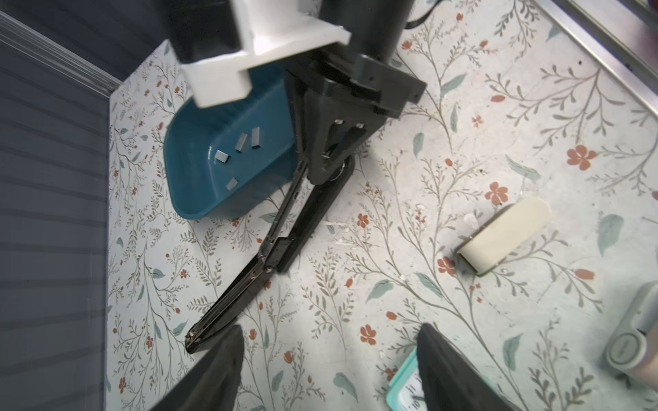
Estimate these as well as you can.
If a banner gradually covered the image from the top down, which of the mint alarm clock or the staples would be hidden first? The staples.
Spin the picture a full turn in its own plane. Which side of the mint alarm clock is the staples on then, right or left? Left.
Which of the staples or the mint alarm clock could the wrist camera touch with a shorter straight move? The mint alarm clock.
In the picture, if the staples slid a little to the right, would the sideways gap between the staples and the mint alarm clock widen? No.
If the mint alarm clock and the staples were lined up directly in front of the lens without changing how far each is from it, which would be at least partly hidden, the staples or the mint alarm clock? The staples.
